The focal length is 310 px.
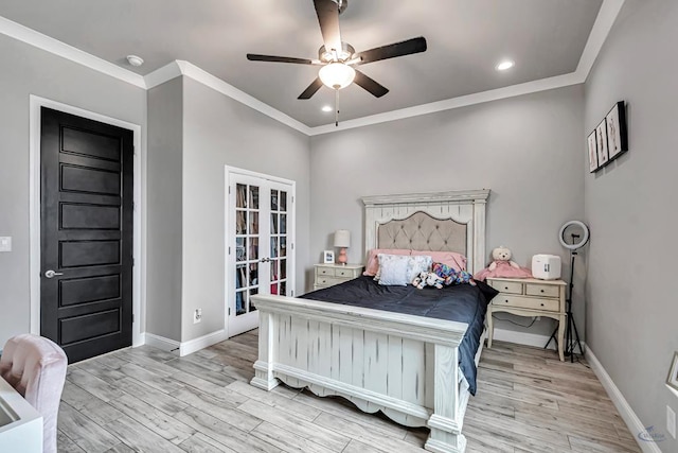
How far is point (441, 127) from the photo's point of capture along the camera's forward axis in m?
4.03

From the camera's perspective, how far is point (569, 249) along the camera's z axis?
130 inches

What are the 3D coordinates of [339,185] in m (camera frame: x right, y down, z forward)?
(0.01, -0.64, 4.84)

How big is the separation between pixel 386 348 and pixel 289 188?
10.4 ft

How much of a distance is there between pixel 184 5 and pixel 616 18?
3191 millimetres

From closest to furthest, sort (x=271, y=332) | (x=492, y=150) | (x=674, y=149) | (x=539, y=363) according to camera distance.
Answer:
(x=674, y=149) → (x=271, y=332) → (x=539, y=363) → (x=492, y=150)

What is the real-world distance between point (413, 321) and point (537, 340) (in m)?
2.44

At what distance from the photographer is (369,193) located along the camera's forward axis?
15.0 feet

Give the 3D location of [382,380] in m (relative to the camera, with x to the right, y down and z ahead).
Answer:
(0.29, 1.01, 2.05)

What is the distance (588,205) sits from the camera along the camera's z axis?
311 cm

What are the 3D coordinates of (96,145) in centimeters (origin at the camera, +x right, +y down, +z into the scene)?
(-239, -79, 308)

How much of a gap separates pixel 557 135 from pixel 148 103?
4.53m

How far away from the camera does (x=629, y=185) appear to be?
208 cm

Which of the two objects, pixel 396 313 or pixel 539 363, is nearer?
pixel 396 313

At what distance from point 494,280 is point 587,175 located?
54.9 inches

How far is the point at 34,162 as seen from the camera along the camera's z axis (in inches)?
105

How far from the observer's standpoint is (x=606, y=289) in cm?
255

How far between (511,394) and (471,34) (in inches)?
116

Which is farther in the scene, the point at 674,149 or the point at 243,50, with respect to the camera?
the point at 243,50

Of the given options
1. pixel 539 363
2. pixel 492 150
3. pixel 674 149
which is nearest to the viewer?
pixel 674 149

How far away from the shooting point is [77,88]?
2965 mm

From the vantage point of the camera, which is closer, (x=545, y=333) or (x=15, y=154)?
(x=15, y=154)

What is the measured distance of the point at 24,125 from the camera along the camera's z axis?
263 cm
